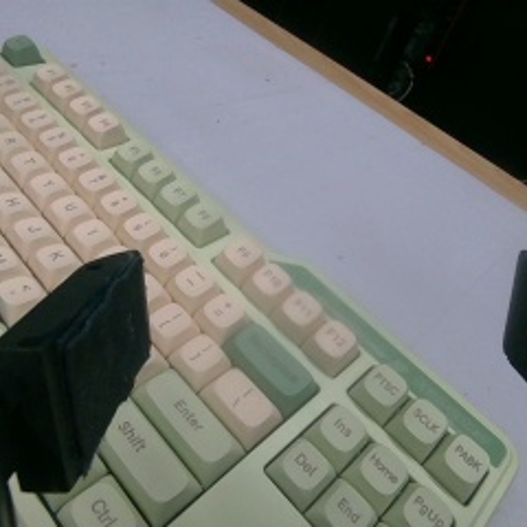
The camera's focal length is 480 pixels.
What would a ruler say the pale green key at pixel 181,416 is, lengthwise? approximately 4.0 cm
Length of the straight line joining the pale green key at pixel 181,416 and the keyboard at pixel 288,424? approximately 3.9 cm
Determine whether the pale green key at pixel 181,416 is narrower than 3 cm. Yes or no? yes
